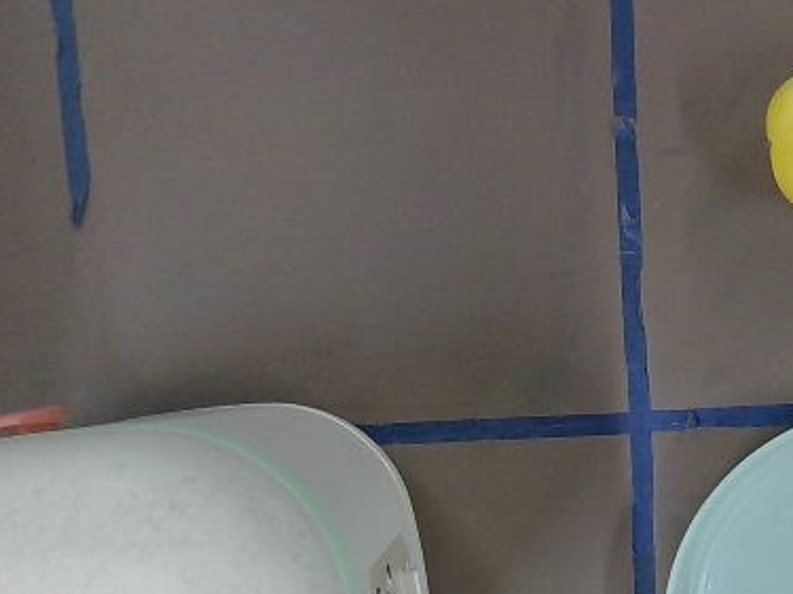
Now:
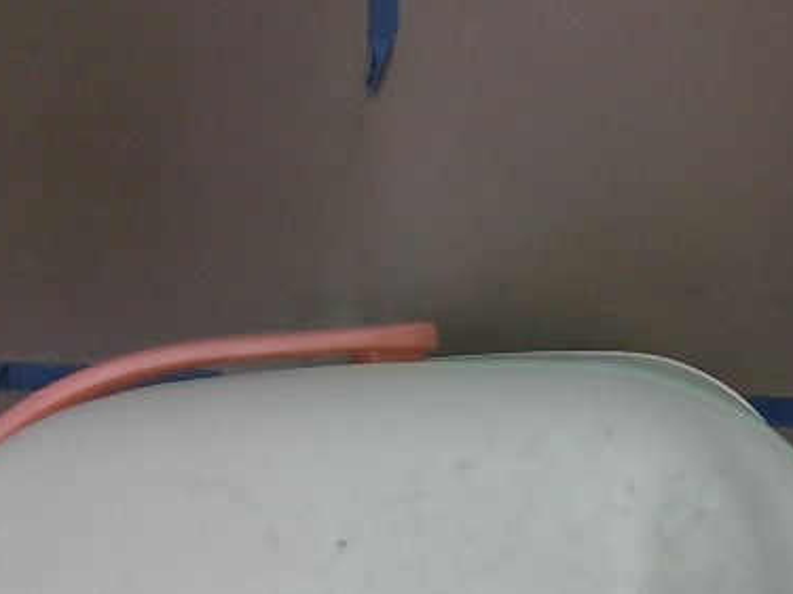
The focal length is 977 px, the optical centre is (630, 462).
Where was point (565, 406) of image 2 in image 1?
[98, 453]
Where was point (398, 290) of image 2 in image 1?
[115, 370]
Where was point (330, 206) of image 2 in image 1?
[57, 312]
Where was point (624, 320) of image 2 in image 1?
[284, 377]
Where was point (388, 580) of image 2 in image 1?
[0, 560]
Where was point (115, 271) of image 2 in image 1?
out of view
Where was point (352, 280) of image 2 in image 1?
[79, 365]
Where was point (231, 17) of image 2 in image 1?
out of view
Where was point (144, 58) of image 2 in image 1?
out of view
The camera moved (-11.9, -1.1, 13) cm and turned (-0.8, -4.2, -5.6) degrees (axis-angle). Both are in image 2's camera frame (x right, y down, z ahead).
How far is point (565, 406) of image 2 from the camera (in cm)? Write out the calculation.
Match in image 1: (98, 453)
Lens distortion: small
Corrected for the turn = (98, 453) rotated by (0.8, 4.2, 5.6) degrees = (191, 393)
Parallax in x = 191 - 565 = -374 px
Pixels from centre = 191 - 630 = -439 px
Depth = (focal length × move right - pixels from centre × move ahead) / parallax = (977 × (-11.9) - (-439) × 13) / (-374) = (-11626.3 - (-5707)) / (-374) = -5919.3 / (-374) = 15.8 cm
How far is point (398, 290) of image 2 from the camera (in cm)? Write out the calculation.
Match in image 1: (115, 370)
Lens distortion: small
Corrected for the turn = (115, 370) rotated by (0.8, 4.2, 5.6) degrees = (214, 315)
Parallax in x = 214 - 398 = -184 px
Pixels from centre = 214 - 630 = -416 px
Depth = (focal length × move right - pixels from centre × move ahead) / parallax = (977 × (-11.9) - (-416) × 13) / (-184) = (-11626.3 - (-5408)) / (-184) = -6218.3 / (-184) = 33.8 cm
